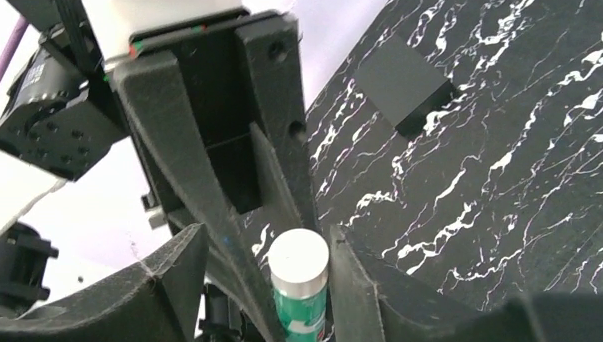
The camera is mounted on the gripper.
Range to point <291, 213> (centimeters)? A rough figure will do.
about 18 cm
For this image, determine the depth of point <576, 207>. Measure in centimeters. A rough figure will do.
about 45 cm
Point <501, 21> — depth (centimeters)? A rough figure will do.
about 62 cm
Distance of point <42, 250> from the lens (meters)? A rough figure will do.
about 0.42 m
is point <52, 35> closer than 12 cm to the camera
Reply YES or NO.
NO
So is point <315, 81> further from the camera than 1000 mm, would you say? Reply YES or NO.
NO
